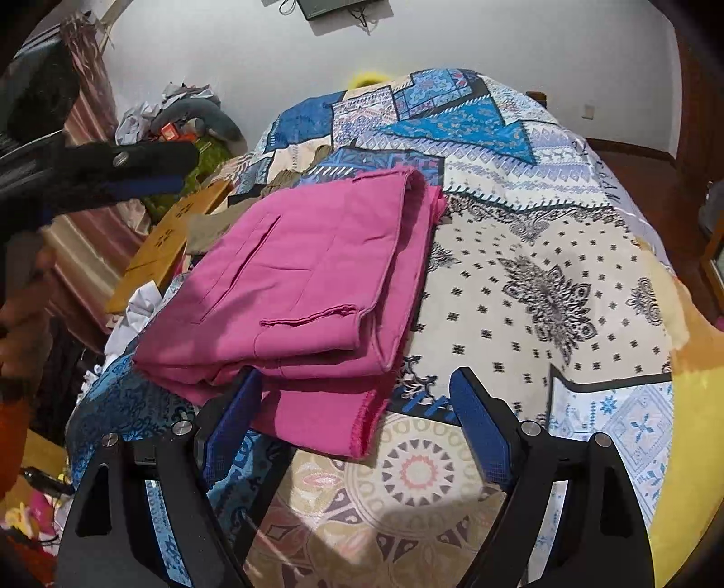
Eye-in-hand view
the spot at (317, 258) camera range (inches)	7.0
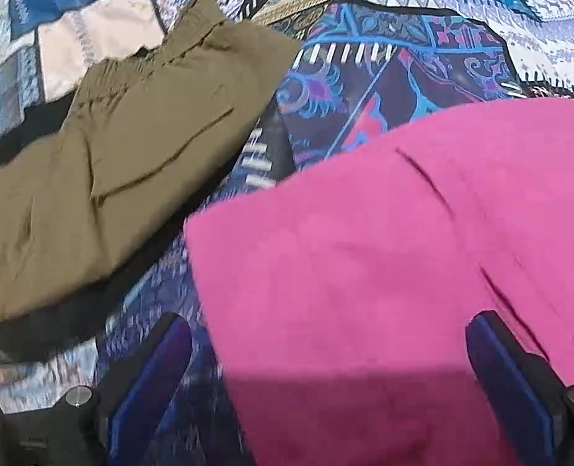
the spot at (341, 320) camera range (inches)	4.6
